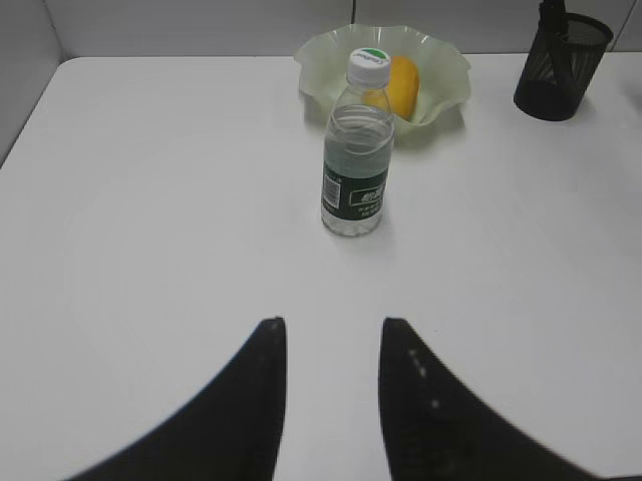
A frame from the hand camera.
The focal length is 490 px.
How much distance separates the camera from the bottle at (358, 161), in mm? Depth: 401 mm.
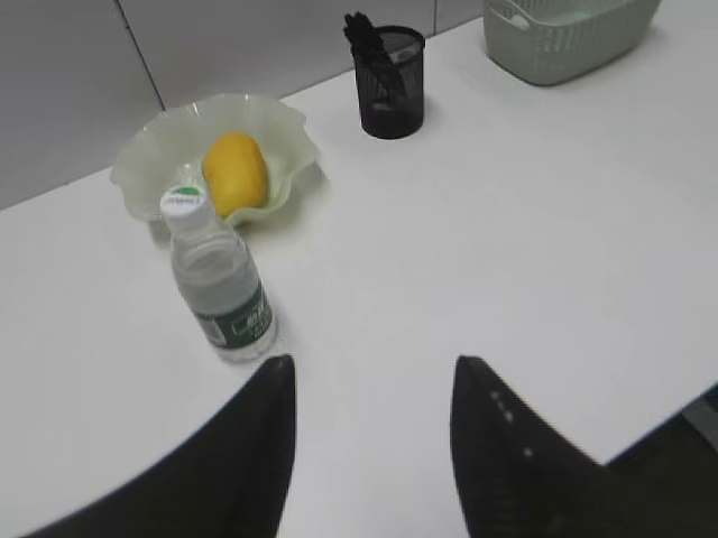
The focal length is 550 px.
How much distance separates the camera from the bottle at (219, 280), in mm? Depth: 394 mm.
